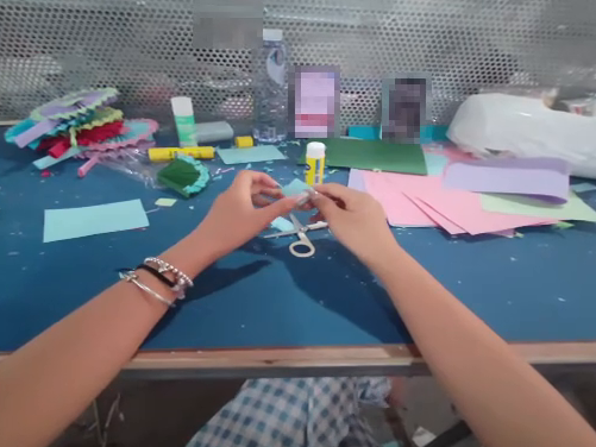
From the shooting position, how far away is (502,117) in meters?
0.583

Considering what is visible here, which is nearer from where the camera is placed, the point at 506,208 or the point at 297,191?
the point at 297,191

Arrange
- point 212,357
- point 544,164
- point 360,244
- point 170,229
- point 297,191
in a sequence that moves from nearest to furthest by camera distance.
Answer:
1. point 212,357
2. point 360,244
3. point 297,191
4. point 170,229
5. point 544,164

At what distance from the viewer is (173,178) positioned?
51.5 cm

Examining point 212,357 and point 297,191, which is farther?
point 297,191

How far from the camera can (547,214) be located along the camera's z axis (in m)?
0.493

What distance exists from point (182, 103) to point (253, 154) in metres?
0.152

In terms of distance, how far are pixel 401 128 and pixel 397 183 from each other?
0.748ft

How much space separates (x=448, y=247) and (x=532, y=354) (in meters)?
0.163

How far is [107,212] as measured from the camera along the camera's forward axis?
0.458 metres

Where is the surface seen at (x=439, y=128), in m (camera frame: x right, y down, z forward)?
(0.286, -0.257, 0.750)

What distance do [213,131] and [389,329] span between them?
1.785 ft

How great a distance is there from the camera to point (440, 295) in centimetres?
30.1

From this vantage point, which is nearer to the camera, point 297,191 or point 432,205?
point 297,191

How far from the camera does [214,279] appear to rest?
363 mm

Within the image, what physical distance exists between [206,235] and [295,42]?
0.511m

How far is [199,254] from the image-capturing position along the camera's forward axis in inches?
12.70

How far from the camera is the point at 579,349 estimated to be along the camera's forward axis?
0.325m

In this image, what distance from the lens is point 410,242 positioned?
441 mm

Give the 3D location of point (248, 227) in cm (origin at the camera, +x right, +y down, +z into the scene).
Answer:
(-4.6, 0.5, 34.4)

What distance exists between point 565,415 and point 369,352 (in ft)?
0.431

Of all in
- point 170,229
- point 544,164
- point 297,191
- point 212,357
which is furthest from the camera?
point 544,164

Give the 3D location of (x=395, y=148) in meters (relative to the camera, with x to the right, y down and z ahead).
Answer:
(0.180, -0.185, 0.684)
